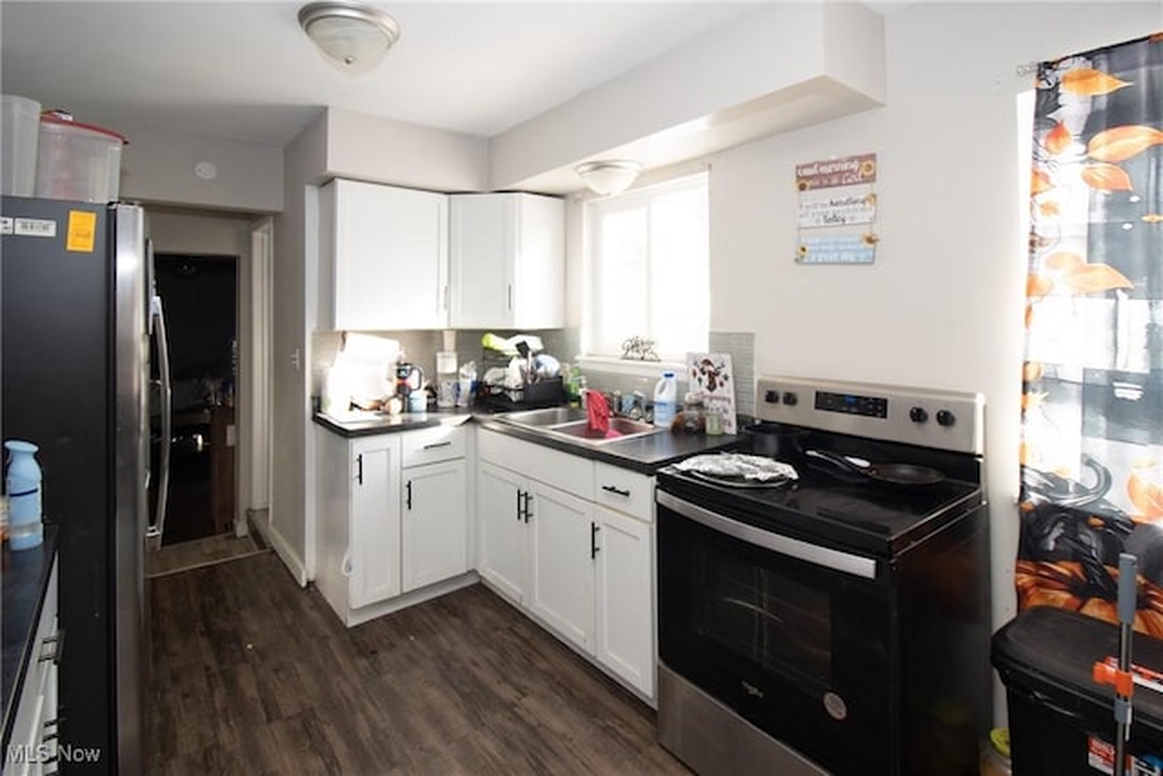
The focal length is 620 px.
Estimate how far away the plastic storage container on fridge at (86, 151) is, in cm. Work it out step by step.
Edges: (37, 143), (127, 143)
Real size ≈ 27.3 cm
Size in the image = 127 - 37 = 90 px
Depth = focal length × real size / size in the image = 620 × 27.3 / 90 = 188.1 cm
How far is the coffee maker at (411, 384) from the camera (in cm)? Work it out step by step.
Edges: (409, 362), (411, 412)
Real size ≈ 26.0 cm
Size in the image = √((411 - 409)² + (412 - 362)²) = 50 px
Depth = focal length × real size / size in the image = 620 × 26.0 / 50 = 322.4 cm
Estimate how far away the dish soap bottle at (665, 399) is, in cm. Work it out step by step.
Edges: (666, 371), (663, 427)
Real size ≈ 24.3 cm
Size in the image = √((666 - 663)² + (427 - 371)²) = 56 px
Depth = focal length × real size / size in the image = 620 × 24.3 / 56 = 269.0 cm
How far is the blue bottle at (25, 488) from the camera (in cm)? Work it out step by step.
Edges: (20, 440), (24, 550)
Real size ≈ 24.3 cm
Size in the image = √((24 - 20)² + (550 - 440)²) = 110 px
Depth = focal length × real size / size in the image = 620 × 24.3 / 110 = 137.0 cm
